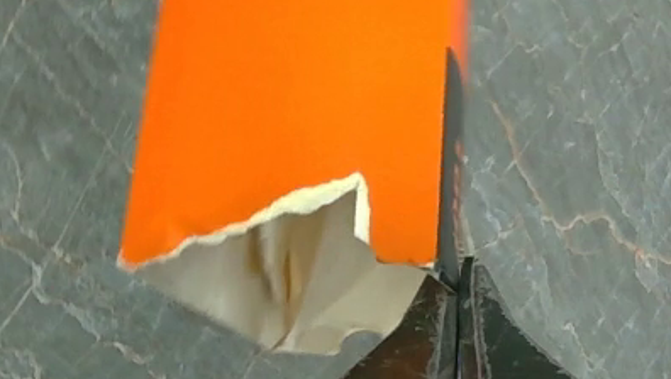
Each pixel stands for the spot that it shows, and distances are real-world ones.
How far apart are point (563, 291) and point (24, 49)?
257mm

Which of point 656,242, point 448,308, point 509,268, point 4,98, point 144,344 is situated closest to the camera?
point 448,308

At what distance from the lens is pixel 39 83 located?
241 mm

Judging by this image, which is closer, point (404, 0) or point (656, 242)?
point (404, 0)

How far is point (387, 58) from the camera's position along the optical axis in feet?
0.41

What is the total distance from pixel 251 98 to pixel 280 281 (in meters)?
0.03

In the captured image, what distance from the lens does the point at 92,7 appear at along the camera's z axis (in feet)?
0.81

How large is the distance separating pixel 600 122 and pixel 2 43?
0.27 meters

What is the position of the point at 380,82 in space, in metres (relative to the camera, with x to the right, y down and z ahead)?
(0.008, -0.018, 0.123)

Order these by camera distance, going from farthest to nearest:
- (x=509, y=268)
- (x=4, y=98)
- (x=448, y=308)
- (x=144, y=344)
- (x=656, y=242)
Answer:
(x=656, y=242) → (x=509, y=268) → (x=144, y=344) → (x=4, y=98) → (x=448, y=308)

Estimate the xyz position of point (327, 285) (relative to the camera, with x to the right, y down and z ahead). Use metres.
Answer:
(-0.001, 0.016, 0.128)

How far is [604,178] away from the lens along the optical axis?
1.223 ft

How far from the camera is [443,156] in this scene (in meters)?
0.12

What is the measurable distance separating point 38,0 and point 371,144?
161 millimetres

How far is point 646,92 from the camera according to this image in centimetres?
38.9

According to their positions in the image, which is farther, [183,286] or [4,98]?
[4,98]

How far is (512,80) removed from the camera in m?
0.34

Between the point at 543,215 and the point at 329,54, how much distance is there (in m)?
0.25

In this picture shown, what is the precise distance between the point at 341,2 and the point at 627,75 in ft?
0.98

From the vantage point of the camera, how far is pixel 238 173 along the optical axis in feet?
0.40

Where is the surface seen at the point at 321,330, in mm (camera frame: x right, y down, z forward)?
(-2, 26, 138)

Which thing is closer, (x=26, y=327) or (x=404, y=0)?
(x=404, y=0)

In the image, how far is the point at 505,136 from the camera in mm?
337
